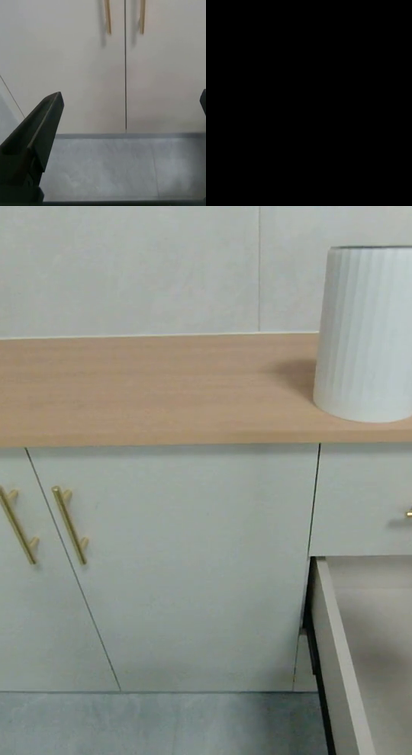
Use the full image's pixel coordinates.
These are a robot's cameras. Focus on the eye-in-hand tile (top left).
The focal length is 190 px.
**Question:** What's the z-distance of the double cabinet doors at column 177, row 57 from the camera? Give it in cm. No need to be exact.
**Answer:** Approximately 51 centimetres.

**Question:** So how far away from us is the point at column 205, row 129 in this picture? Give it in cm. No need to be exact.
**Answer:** Approximately 73 centimetres.

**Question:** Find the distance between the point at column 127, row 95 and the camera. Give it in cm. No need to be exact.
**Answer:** Approximately 62 centimetres.

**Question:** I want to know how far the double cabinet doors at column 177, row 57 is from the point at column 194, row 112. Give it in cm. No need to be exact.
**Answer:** Approximately 27 centimetres.

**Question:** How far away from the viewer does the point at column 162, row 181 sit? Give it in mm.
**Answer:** Approximately 716 millimetres.

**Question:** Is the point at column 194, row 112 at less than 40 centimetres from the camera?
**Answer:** No.

